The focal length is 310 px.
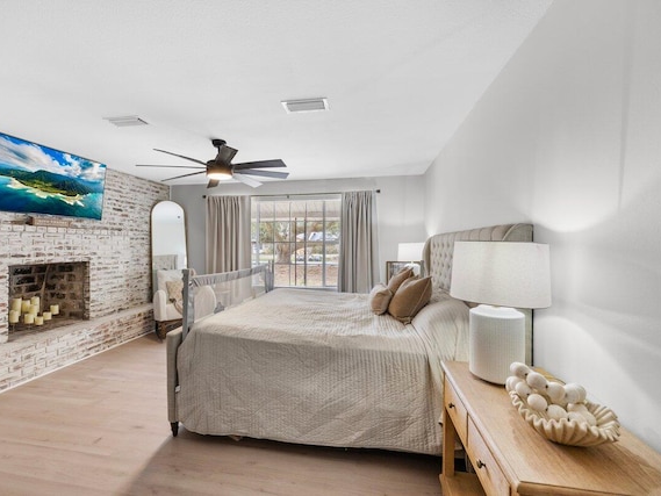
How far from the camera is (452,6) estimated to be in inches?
56.8

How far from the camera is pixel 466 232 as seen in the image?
2.38 meters

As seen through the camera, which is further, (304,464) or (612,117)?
(304,464)

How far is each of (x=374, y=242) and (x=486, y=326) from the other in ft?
11.4

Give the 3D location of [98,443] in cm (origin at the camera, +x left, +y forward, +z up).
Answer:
(155, 200, -130)

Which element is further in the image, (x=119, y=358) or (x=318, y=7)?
(x=119, y=358)

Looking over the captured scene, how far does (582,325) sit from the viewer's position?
1283 mm

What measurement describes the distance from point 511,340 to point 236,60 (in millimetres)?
2027

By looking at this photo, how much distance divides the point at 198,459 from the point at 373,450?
43.6 inches

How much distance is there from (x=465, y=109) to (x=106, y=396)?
12.6 feet

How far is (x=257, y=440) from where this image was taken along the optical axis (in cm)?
210

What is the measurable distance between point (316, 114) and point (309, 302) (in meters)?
1.71

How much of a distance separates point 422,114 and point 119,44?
2.14 m

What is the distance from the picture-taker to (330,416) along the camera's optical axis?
1913 mm

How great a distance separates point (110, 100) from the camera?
2.24 metres

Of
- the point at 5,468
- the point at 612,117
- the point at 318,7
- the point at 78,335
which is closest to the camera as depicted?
the point at 612,117

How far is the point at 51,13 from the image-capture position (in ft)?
4.55

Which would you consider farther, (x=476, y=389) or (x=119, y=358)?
(x=119, y=358)

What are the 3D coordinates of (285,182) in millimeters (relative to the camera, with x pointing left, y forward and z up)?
(761, 5116, 1070)

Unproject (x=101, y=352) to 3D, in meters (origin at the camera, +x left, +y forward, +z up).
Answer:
(2.80, 3.67, -1.28)

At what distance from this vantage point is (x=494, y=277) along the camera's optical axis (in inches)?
49.7

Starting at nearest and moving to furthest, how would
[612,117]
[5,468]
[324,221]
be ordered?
[612,117], [5,468], [324,221]

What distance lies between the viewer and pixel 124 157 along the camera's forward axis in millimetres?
3681
